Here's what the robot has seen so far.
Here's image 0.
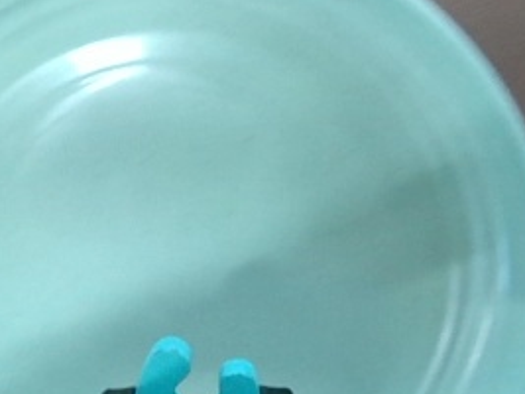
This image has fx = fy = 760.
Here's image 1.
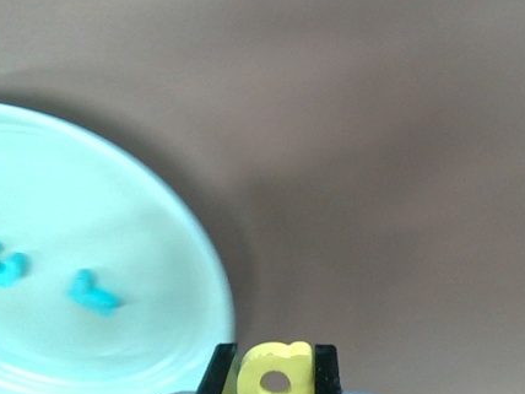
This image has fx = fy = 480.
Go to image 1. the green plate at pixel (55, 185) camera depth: 22 centimetres
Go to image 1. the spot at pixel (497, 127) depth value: 19 centimetres
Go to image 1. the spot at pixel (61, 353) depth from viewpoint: 27 centimetres
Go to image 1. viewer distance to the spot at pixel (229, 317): 22 centimetres
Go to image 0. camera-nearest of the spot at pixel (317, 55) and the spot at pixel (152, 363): The spot at pixel (152, 363)
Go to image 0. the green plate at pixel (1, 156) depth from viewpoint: 20 centimetres
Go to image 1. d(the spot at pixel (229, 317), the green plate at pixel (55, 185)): 10 centimetres
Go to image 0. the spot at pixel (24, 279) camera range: 21 centimetres
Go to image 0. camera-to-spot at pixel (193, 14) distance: 19 centimetres
